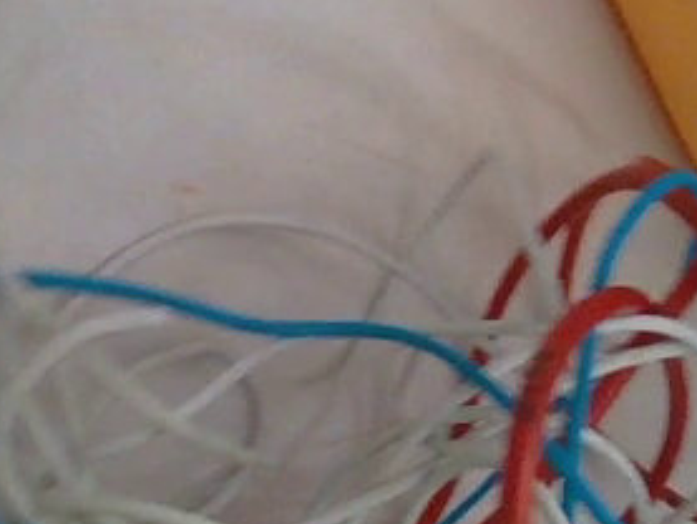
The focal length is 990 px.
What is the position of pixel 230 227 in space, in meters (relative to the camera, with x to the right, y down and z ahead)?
(-0.017, -0.005, 0.141)

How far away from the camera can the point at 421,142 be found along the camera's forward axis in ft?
0.561

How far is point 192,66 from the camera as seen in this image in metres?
0.137

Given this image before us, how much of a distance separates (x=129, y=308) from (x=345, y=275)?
42 mm

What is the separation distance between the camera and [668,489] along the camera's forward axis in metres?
0.214

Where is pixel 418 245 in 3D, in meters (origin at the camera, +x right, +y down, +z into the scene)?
(0.011, -0.002, 0.170)

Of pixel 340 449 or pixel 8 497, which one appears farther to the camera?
pixel 340 449

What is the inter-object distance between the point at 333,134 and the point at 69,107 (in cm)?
4.6

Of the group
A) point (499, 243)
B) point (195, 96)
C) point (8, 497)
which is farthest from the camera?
point (499, 243)

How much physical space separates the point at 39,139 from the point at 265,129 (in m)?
0.037

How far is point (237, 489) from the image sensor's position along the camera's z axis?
140mm

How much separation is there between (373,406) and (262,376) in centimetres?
2.5

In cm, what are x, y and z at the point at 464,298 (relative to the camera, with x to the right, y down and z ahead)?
(2.0, 0.7, 17.9)

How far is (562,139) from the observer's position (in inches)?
7.90

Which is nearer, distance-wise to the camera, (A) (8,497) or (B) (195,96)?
(A) (8,497)

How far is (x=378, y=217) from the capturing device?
0.163 meters

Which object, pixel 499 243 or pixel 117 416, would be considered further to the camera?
pixel 499 243

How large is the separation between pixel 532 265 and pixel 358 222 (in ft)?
0.140

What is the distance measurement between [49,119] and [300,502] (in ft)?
0.223

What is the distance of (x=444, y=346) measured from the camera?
16.3 centimetres

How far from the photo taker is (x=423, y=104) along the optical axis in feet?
0.563

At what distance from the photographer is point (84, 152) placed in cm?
12.4

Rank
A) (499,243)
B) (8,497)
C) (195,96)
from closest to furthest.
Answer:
(8,497)
(195,96)
(499,243)
